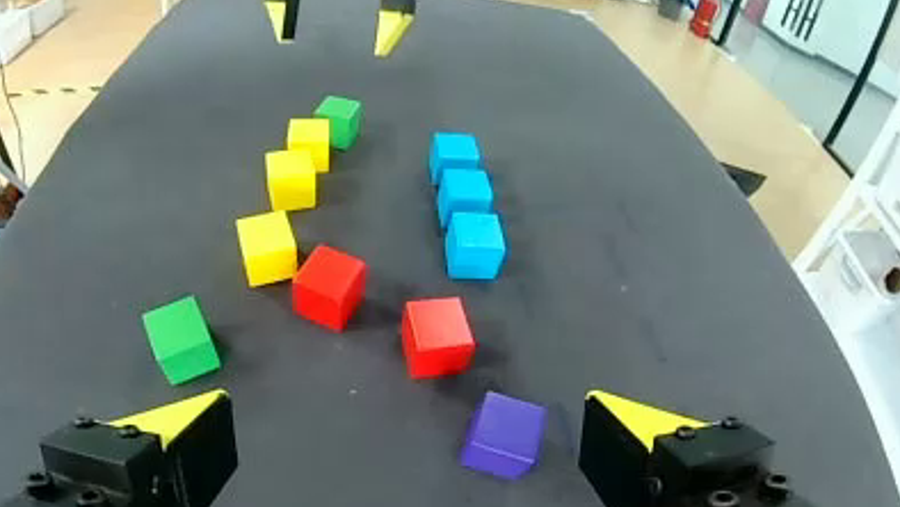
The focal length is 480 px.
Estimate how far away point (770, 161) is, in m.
2.250
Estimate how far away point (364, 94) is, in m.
0.451
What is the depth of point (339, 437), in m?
0.218
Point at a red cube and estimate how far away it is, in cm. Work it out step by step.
Pixel: (439, 343)
Opposite edges: (432, 299), (442, 374)
Size in pixels = √((442 − 432)² + (374 − 299)²) = 76 px
Physical size ≈ 4.0 cm
Depth = focal length × physical size ÷ size in pixels = 480 × 4.0 ÷ 76 = 25.3 cm
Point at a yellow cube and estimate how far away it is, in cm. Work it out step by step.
Pixel: (266, 236)
Opposite edges: (261, 216), (274, 281)
Size in pixels = √((274 − 261)² + (281 − 216)²) = 66 px
Physical size ≈ 3.8 cm
Depth = focal length × physical size ÷ size in pixels = 480 × 3.8 ÷ 66 = 27.6 cm
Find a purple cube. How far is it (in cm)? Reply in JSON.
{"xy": [505, 435], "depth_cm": 20.0}
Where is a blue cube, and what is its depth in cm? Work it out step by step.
Pixel: (473, 234)
Opposite edges: (475, 213), (475, 279)
Size in pixels = 279 − 213 = 66 px
Physical size ≈ 4.1 cm
Depth = focal length × physical size ÷ size in pixels = 480 × 4.1 ÷ 66 = 29.8 cm
